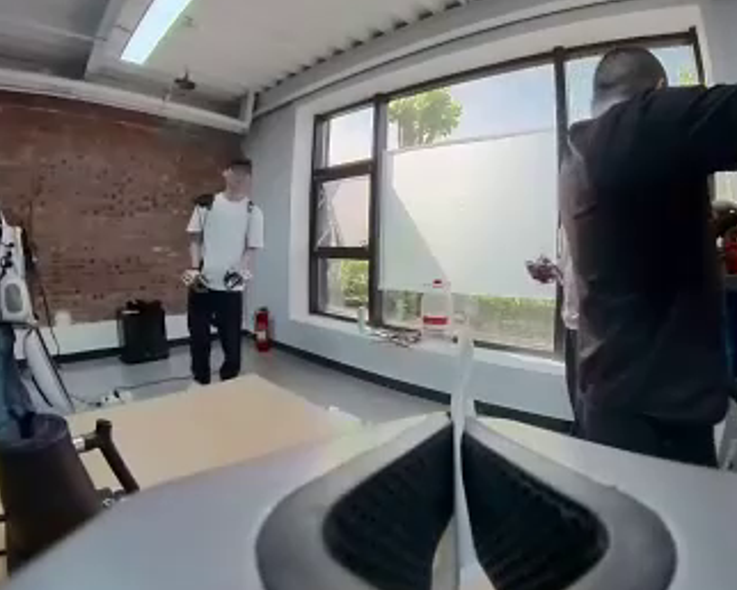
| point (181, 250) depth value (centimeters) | 380.5 |
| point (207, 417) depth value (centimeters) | 80.7 |
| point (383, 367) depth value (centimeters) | 289.3 |
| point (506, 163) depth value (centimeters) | 225.6 |
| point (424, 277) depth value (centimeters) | 288.4 |
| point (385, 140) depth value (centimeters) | 300.6 |
